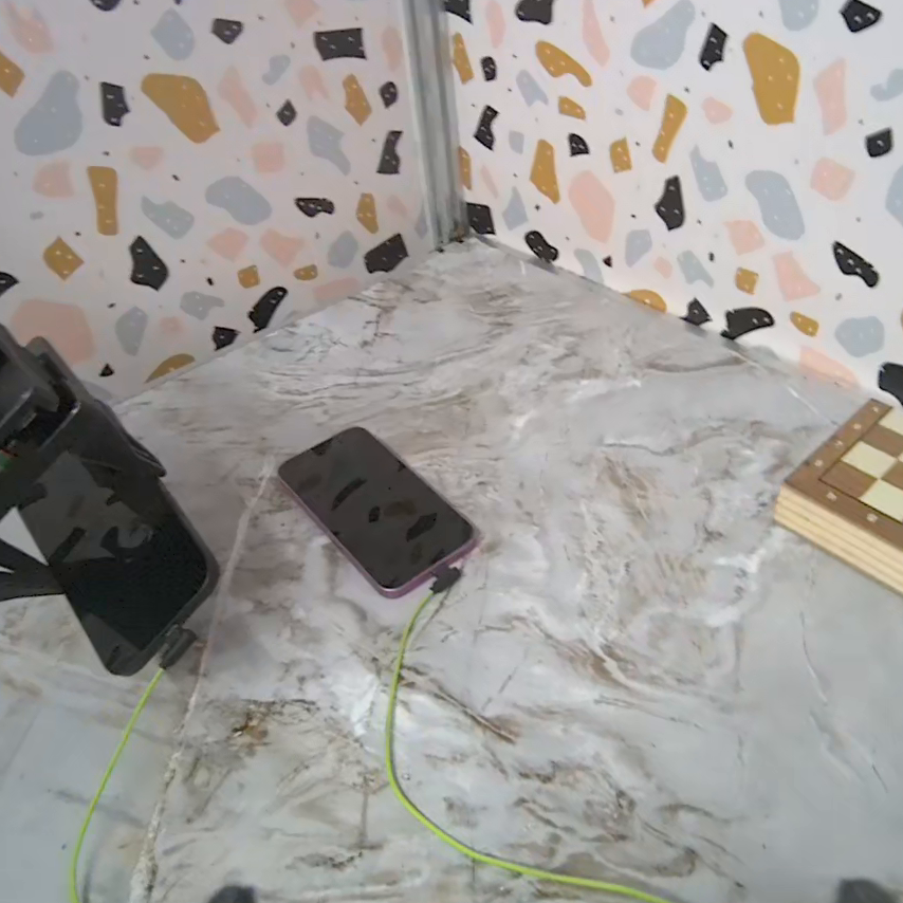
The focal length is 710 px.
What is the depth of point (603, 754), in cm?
34.8
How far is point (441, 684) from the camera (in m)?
0.379
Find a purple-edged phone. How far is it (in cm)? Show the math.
Pixel: (390, 523)
Edge pixels: (336, 543), (413, 473)
Apparent span = √((413 − 336)² + (543 − 473)²) = 104 px
Actual span ≈ 6.7 cm
Distance from the camera = focal length × actual span / apparent span = 710 × 6.7 / 104 = 45.7 cm
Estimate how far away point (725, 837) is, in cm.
32.0
